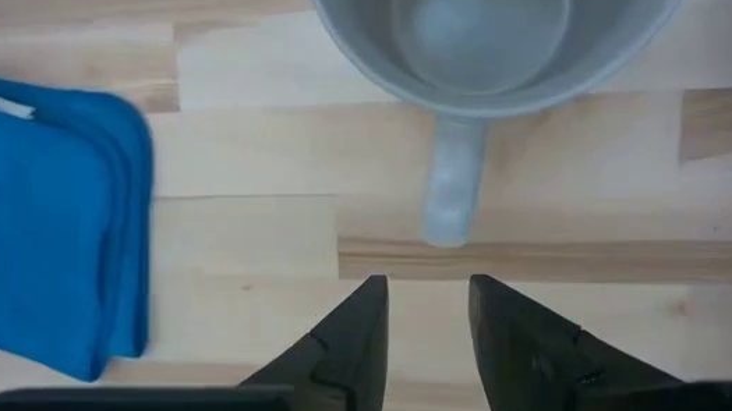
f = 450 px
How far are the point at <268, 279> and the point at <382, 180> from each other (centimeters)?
Approx. 8.1 cm.
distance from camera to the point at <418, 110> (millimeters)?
Approx. 212 mm.
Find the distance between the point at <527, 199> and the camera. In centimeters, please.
Approx. 20.8 cm.
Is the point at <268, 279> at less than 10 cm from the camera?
No.
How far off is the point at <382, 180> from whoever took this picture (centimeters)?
Approx. 22.0 cm.
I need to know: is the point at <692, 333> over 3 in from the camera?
Yes.
